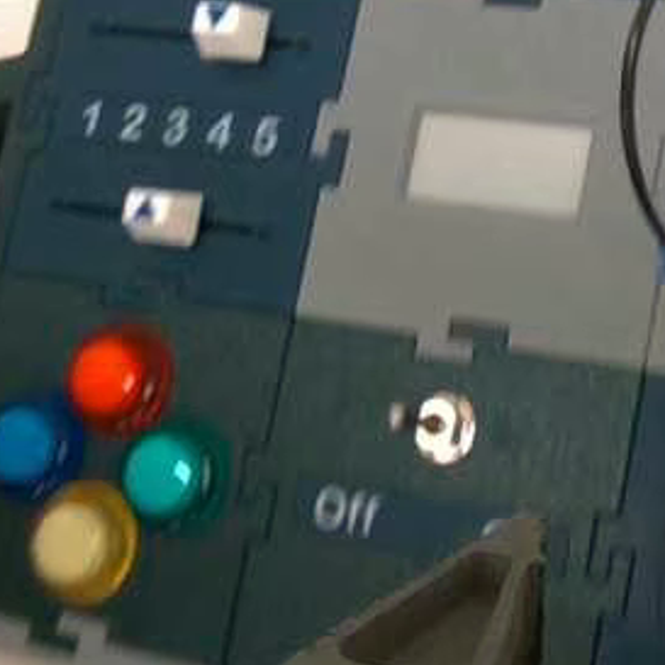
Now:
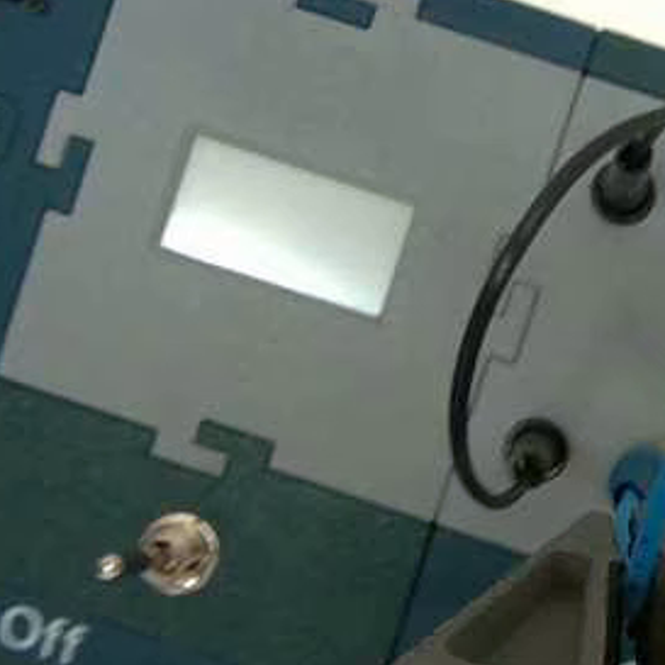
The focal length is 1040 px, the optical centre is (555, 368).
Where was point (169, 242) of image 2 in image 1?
[412, 192]
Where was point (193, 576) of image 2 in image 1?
[457, 445]
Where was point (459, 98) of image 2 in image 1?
[614, 41]
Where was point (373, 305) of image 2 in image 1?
[571, 209]
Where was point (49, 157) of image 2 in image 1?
[320, 149]
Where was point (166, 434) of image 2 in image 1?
[425, 336]
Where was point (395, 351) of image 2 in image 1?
[592, 240]
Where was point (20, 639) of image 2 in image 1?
[331, 515]
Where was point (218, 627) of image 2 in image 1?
[481, 482]
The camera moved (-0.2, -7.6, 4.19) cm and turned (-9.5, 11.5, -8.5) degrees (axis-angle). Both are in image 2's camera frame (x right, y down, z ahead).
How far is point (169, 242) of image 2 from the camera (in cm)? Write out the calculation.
Match in image 1: (412, 192)
Lens distortion: small
Without the rotation = (412, 192) rotated by (9.5, -11.5, 8.5) degrees = (223, -44)
Shift in y = -44 - 242 = -286 px
Pixels from centre = -44 - 368 = -412 px
Depth = (focal length * move down - pixels from centre * move ahead) / shift = (1040 * (-7.6) - (-412) * 4.19) / (-286) = (-7904 - (-1726.28)) / (-286) = -6177.72 / (-286) = 21.6 cm
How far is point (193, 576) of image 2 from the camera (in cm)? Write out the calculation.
Match in image 1: (457, 445)
Lens distortion: small
Without the rotation = (457, 445) rotated by (9.5, -11.5, 8.5) degrees = (241, 240)
Shift in y = 240 - 576 = -336 px
Pixels from centre = 240 - 368 = -128 px
Depth = (focal length * move down - pixels from centre * move ahead) / shift = (1040 * (-7.6) - (-128) * 4.19) / (-336) = (-7904 - (-536.32)) / (-336) = -7367.68 / (-336) = 21.9 cm
